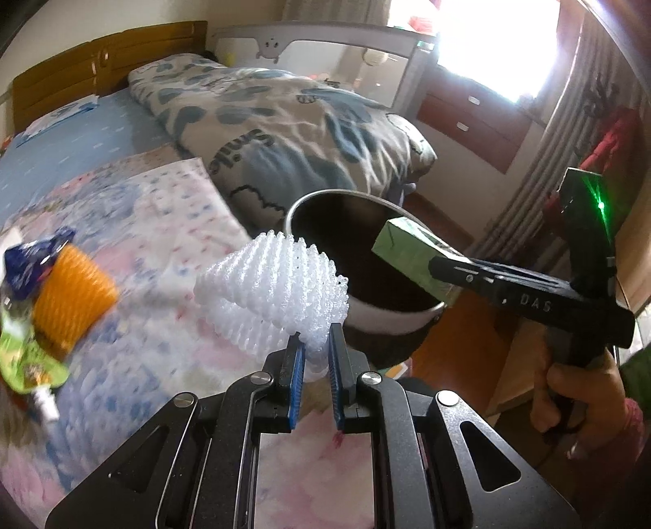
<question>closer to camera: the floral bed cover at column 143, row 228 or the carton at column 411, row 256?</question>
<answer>the carton</answer>
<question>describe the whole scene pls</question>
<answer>Two black grippers are working in a bedroom, one with clear bubble wrap at its jaws and the other, held by a hand, with a small pale green box over a round bin. Colourful wrappers lie on a floral cloth at the left. A bed with patterned bedding and a bright window are in the background.</answer>
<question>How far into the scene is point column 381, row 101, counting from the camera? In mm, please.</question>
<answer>approx. 756 mm</answer>
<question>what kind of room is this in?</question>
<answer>It's a bedroom, with a bed and a bright window.</answer>
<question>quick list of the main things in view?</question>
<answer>bubble wrap, bin, small box, wrappers, bed, two grippers</answer>
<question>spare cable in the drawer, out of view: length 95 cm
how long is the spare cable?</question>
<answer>95 cm</answer>
